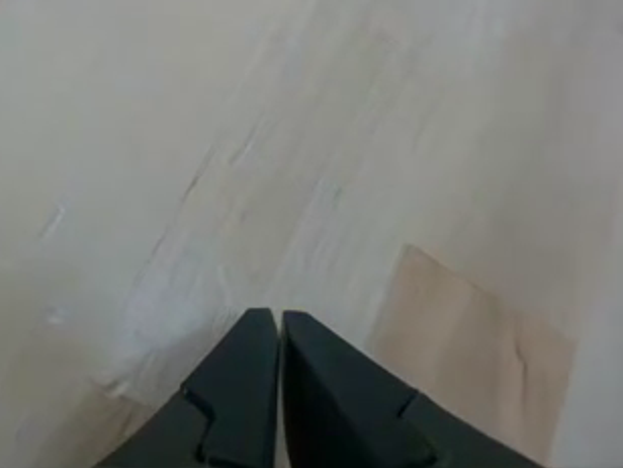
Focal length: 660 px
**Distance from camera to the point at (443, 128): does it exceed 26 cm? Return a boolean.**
False

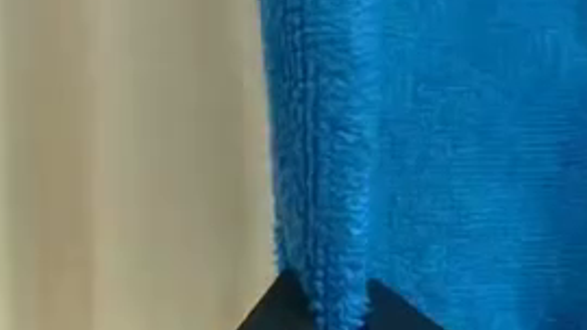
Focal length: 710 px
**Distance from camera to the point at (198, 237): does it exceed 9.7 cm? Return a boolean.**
True

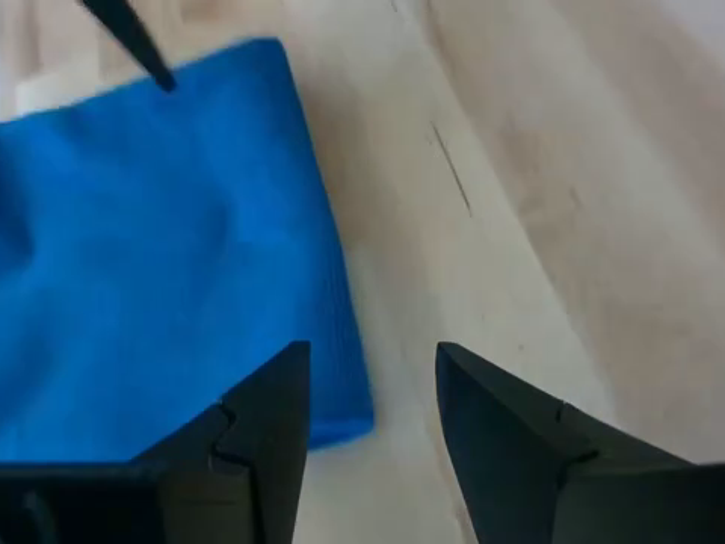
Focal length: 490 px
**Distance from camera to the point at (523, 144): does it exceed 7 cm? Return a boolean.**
True

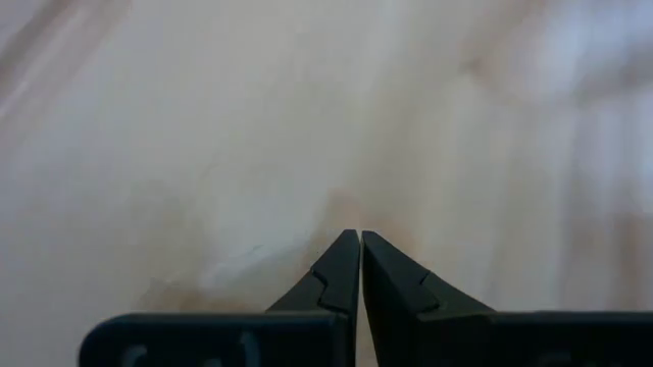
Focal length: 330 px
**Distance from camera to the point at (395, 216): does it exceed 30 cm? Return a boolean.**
False

